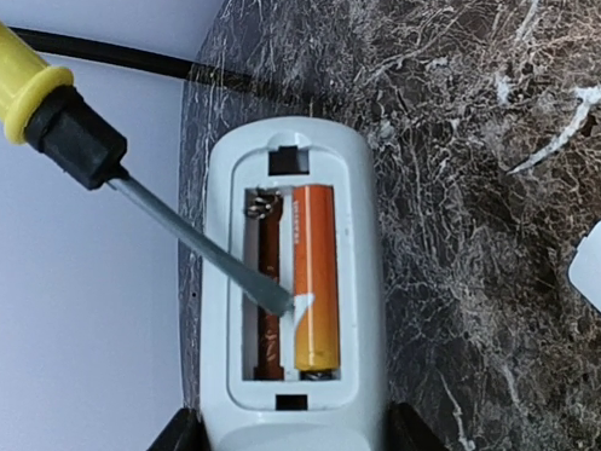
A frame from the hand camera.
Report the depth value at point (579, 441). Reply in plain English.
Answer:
115 mm, roughly.
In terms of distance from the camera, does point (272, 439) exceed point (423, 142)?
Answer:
no
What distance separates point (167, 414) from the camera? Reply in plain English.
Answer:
It's roughly 542 mm from the lens.
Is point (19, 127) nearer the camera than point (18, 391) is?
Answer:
yes
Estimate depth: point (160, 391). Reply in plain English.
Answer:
It's roughly 550 mm from the lens.
